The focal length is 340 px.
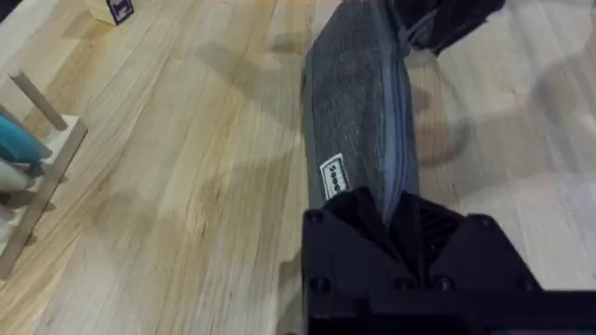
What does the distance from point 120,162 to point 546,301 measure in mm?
276

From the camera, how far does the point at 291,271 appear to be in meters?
0.233

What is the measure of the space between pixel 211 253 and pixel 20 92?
234 millimetres

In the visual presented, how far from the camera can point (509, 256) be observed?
0.113 metres

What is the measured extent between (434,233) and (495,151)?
20.9cm

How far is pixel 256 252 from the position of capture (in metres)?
0.238

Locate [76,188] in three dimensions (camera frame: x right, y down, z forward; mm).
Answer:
(-165, 13, 255)

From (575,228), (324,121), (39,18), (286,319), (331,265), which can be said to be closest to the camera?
(331,265)

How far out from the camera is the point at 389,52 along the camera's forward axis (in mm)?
197

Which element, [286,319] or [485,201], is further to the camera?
[485,201]

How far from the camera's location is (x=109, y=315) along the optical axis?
211mm

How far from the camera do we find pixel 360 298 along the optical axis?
0.098 metres

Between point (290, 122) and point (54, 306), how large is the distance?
0.214 metres

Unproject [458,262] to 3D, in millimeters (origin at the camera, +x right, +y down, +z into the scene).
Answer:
(53, 30, 111)

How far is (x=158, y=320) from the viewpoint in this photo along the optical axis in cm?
21.2

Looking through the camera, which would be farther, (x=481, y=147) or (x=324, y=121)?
(x=481, y=147)

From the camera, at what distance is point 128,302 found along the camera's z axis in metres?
0.216

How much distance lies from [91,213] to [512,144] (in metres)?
0.352

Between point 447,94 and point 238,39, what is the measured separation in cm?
21.9

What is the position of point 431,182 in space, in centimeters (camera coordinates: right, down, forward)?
(11.1, 1.0, 27.7)

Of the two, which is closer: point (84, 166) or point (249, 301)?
point (249, 301)

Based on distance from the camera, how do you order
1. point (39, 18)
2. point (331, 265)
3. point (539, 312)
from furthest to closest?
point (39, 18)
point (331, 265)
point (539, 312)

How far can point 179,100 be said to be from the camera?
30.6 centimetres
